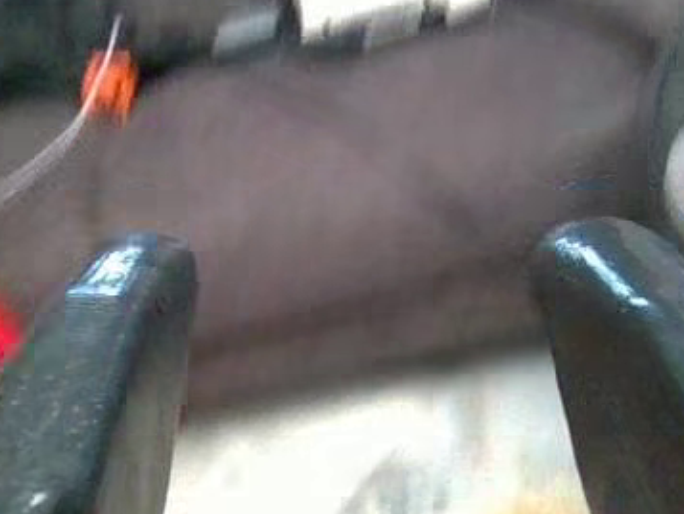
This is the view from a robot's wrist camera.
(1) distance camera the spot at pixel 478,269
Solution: Approx. 36.7 inches
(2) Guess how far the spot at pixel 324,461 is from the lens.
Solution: Approx. 40.0 inches
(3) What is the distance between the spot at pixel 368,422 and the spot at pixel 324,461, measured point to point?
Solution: Approx. 3.3 inches
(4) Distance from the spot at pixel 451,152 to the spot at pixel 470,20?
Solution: Approx. 10.2 inches
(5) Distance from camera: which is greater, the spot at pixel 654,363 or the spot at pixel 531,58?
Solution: The spot at pixel 531,58
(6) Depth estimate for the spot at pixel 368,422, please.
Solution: Approx. 41.8 inches
